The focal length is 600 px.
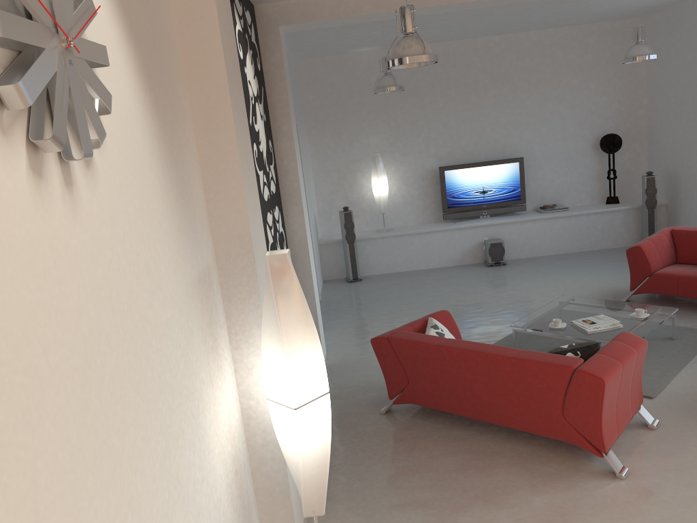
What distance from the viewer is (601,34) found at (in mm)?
9524

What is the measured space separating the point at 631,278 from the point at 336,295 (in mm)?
3921

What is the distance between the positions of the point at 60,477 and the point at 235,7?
3.88 metres

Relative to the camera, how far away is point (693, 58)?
8.28 metres

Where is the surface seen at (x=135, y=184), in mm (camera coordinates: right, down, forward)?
(-743, -269, 2100)

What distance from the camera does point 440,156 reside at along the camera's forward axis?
9.95 metres

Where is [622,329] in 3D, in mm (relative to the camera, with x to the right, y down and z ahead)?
(2441, 610, 5379)

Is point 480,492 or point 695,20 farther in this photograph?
point 695,20

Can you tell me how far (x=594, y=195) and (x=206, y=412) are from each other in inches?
353

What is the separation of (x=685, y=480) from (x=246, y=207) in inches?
121

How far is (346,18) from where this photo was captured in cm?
550

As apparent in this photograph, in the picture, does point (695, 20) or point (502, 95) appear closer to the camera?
point (695, 20)

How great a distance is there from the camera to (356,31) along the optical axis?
24.8 ft

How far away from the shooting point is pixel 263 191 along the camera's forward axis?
484cm

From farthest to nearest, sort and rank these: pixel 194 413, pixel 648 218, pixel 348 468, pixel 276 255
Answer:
pixel 648 218
pixel 348 468
pixel 276 255
pixel 194 413

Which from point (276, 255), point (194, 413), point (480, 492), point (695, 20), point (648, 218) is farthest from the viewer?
point (648, 218)

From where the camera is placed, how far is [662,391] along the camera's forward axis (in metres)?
4.79

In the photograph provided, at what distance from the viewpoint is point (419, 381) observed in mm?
4571

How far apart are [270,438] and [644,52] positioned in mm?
6416

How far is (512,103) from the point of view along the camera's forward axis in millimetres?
9761

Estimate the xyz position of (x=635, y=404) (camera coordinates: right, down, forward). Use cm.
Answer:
(201, 100, 424)

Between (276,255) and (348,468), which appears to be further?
(348,468)

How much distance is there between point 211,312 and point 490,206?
767 centimetres
